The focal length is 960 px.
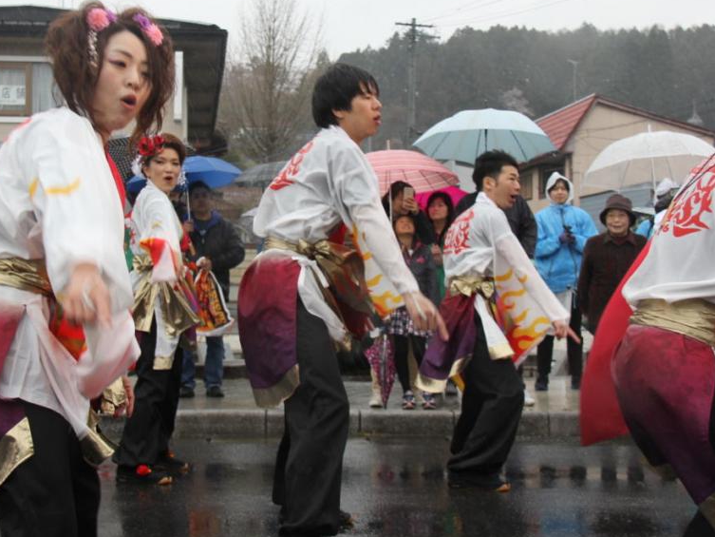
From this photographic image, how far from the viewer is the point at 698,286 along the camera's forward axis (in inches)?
113

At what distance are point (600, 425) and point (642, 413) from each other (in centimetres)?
50

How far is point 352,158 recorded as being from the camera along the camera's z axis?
4062mm

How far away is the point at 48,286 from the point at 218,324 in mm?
4995

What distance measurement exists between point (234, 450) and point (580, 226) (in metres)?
4.62

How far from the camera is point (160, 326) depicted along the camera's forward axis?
20.0 feet

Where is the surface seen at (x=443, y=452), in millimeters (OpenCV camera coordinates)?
(604, 1293, 6835)

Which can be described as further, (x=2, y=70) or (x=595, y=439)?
(x=2, y=70)

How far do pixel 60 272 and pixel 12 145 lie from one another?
21.1 inches

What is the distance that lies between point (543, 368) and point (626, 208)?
1.66 metres

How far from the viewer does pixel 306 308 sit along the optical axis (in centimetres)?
412

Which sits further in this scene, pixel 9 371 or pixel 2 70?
pixel 2 70

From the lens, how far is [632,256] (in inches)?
357

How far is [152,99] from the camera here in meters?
2.90

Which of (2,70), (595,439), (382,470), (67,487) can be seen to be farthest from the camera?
(2,70)

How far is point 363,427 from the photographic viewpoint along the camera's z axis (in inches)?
296

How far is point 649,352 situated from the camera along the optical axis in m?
2.93

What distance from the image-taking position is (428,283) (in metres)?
8.49

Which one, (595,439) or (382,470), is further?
(382,470)

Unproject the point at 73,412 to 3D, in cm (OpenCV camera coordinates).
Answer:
(-77, 39, 259)

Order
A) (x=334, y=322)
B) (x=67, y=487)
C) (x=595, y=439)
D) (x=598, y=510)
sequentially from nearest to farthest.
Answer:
(x=67, y=487) < (x=595, y=439) < (x=334, y=322) < (x=598, y=510)

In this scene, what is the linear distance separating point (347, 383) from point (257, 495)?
436 centimetres

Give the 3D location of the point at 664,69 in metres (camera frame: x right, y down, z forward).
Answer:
(13.74, -8.91, 43.83)
